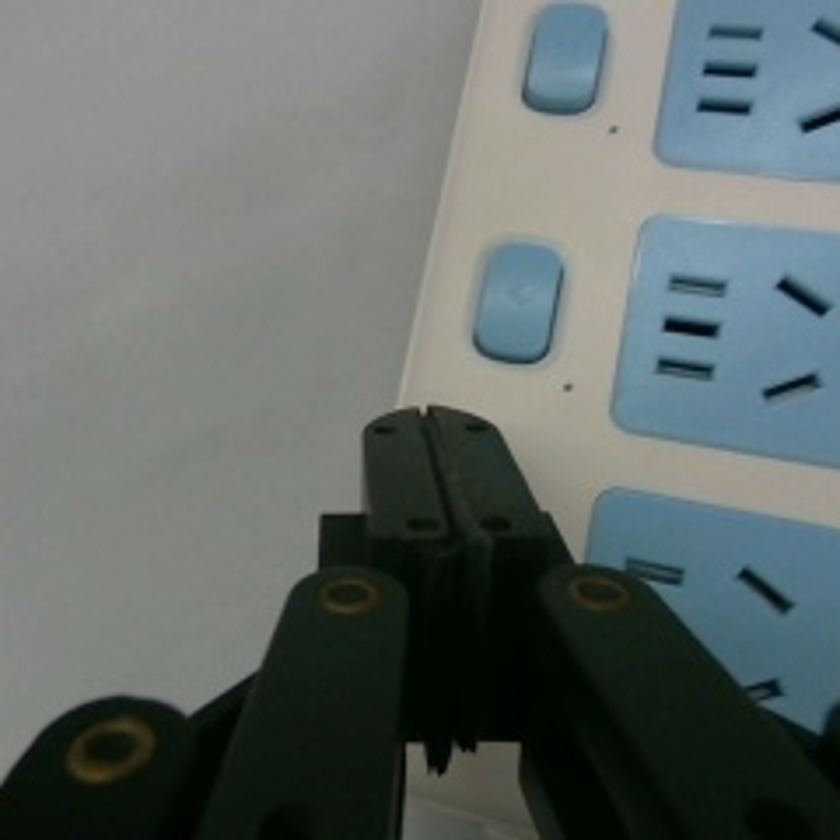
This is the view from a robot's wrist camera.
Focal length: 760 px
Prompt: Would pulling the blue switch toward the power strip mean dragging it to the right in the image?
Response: Yes

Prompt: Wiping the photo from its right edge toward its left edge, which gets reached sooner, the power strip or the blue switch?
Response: The power strip

